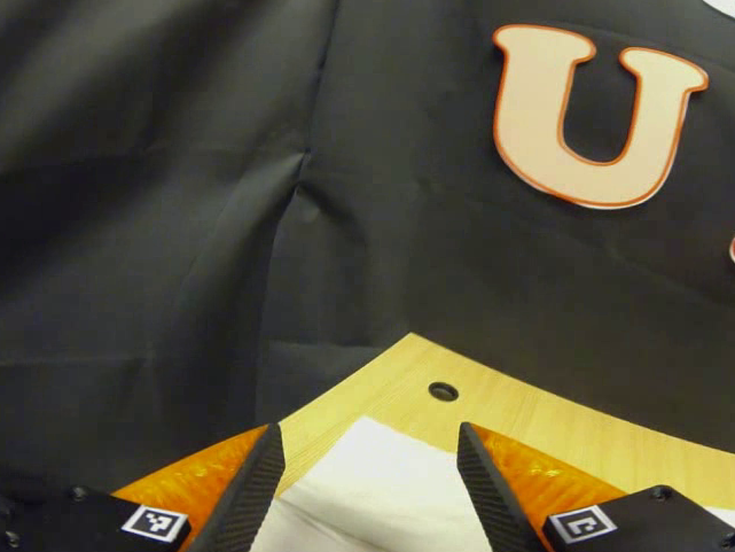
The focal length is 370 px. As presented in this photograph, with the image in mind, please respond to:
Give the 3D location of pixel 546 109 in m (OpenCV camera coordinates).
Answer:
(0.287, -0.304, 0.484)

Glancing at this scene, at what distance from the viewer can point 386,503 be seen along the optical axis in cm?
33.1

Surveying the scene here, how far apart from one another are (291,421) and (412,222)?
1.422ft

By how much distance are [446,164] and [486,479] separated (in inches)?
22.92

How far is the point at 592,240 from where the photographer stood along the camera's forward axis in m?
0.51

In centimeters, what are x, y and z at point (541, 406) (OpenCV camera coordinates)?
(29.8, 25.5, 54.2)

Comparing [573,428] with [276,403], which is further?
[276,403]

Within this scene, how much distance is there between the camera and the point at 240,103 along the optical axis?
539mm

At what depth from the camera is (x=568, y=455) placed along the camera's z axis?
0.42 metres

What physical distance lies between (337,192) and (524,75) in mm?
431

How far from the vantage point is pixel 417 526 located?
30.1 cm

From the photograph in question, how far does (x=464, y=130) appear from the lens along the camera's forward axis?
1.840ft

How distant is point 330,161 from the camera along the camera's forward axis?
68.7 centimetres

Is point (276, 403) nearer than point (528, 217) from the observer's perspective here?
No

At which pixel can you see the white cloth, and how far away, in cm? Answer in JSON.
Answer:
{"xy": [385, 543], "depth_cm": 27.4}

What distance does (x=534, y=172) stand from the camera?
1.702 ft

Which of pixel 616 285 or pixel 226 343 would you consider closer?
pixel 616 285

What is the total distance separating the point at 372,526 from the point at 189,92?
2.328ft
